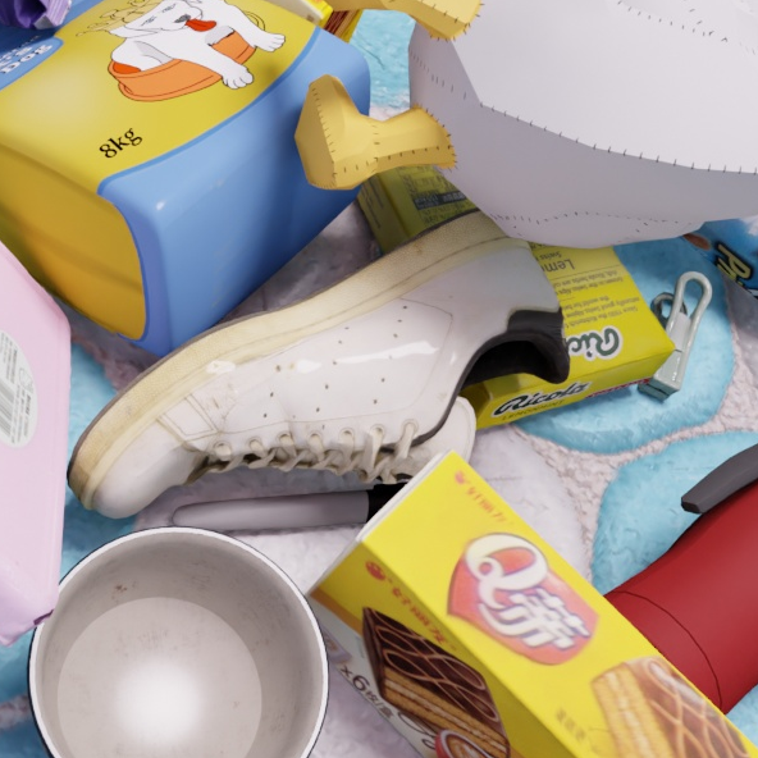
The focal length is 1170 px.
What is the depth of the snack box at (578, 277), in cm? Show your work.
Edge pixels: (430, 166), (563, 406)
Actual span: about 14.9 cm
Span in pixels = sqrt((563 - 430)^2 + (406 - 166)^2) = 274 px
Distance from the camera = focal length * actual span / span in pixels = 1170 * 14.9 / 274 = 63.6 cm
